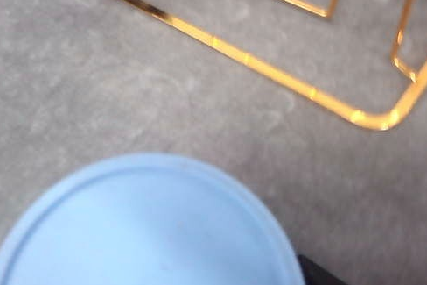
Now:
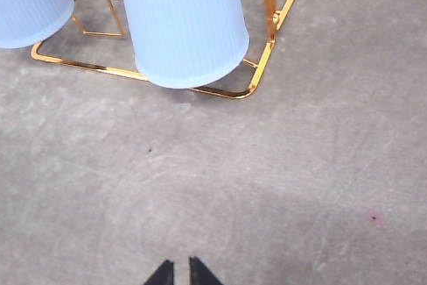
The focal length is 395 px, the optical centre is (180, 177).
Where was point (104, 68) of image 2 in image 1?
[163, 15]
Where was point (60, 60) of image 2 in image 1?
out of view
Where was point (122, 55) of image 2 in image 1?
out of view
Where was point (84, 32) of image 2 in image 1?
out of view
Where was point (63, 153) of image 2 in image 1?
[74, 143]
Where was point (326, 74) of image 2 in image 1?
out of view
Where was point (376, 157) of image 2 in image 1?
out of view
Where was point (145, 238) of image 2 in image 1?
out of view
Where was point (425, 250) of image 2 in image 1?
out of view
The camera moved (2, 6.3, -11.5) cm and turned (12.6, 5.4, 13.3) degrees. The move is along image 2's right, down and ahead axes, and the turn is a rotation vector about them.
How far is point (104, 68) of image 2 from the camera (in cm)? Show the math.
Match in image 1: (163, 15)
Lens distortion: small
With the camera's turn undone = (163, 15) rotated by (-12.6, -5.4, -13.3) degrees = (102, 119)
Disparity in y = 119 - 68 = 51 px
Pixels from centre = 119 - 177 = -58 px
Depth = (focal length · move down - pixels from centre · move ahead) / disparity = (395 · 6.3 - (-58) · (-11.5)) / 51 = (2488.5 - 667) / 51 = 1821.5 / 51 = 35.7 cm
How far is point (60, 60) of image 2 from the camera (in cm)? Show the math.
Match in image 1: out of view, so can't triangulate
Estimated depth ≈ 37.5 cm
